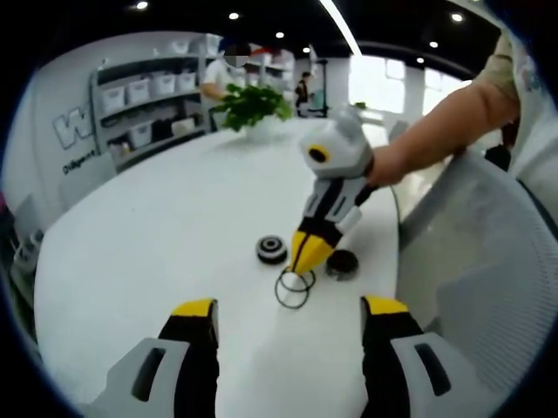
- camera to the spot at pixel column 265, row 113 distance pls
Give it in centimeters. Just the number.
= 73.1
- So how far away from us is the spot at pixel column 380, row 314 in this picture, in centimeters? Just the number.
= 7.5
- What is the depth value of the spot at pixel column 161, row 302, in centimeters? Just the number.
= 18.5
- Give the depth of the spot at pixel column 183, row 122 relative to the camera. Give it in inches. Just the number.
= 77.7
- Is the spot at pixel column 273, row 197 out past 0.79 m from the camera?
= no
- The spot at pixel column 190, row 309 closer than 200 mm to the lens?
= yes
